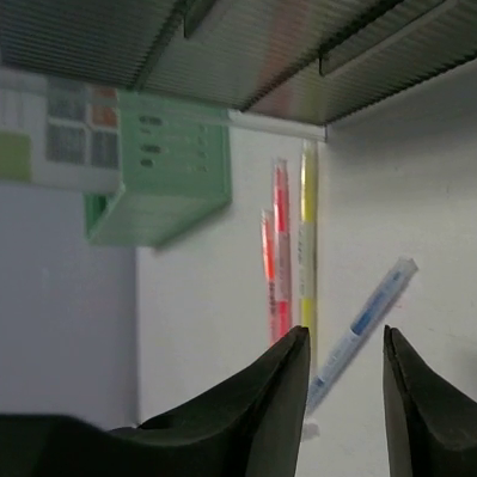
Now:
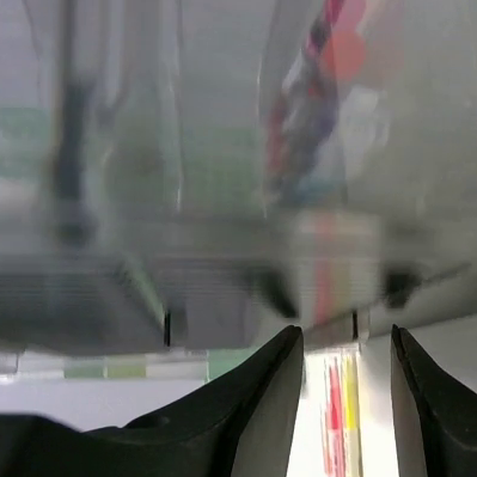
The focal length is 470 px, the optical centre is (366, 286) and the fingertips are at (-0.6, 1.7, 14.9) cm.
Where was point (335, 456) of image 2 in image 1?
[280, 258]
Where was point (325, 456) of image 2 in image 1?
[267, 259]
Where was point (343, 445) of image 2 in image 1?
[293, 244]
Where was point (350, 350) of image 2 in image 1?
[313, 139]
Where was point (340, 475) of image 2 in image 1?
[285, 276]
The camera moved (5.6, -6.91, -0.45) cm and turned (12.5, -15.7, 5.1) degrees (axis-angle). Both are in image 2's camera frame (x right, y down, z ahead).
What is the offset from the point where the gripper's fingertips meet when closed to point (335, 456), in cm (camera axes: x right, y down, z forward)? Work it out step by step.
Same point in image 1: (280, 258)
Lens distortion: small
Without the rotation = (280, 258) rotated by (-12.5, 15.7, -5.1) degrees = (412, 363)
Disparity in y = 363 - 456 = -93 px
Pixels from centre = 363 - 286 = 77 px
Depth = (focal length * move down - pixels from centre * move ahead) / disparity = (470 * (-6.91) - 77 * (-0.45)) / (-93) = (-3247.7 - (-34.65)) / (-93) = -3213.05 / (-93) = 34.5 cm
Right of the camera = (x - centre x) * depth / focal length = (335 - 366) * 34.5 / 470 = -2.3 cm
Down from the camera = (y - centre y) * depth / focal length = (456 - 286) * 34.5 / 470 = 12.5 cm
Offset = (right, down, depth) - fingertips = (-2.3, 12.5, 34.5) - (-0.6, 1.7, 14.9) = (-1.7, 10.8, 19.6) cm
Between the fingers? no
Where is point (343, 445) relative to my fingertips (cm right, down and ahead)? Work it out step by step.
Same point in image 1: (293, 244)
Lens distortion: small
Without the rotation = (293, 244) rotated by (-12.5, 15.7, -5.1) degrees = (424, 348)
Disparity in y = 348 - 445 = -97 px
Pixels from centre = 348 - 286 = 62 px
Depth = (focal length * move down - pixels from centre * move ahead) / disparity = (470 * (-6.91) - 62 * (-0.45)) / (-97) = (-3247.7 - (-27.9)) / (-97) = -3219.8 / (-97) = 33.2 cm
Right of the camera = (x - centre x) * depth / focal length = (343 - 366) * 33.2 / 470 = -1.6 cm
Down from the camera = (y - centre y) * depth / focal length = (445 - 286) * 33.2 / 470 = 11.2 cm
Offset = (right, down, depth) - fingertips = (-1.6, 11.2, 33.2) - (-0.6, 1.7, 14.9) = (-1.0, 9.5, 18.3) cm
Between the fingers? no
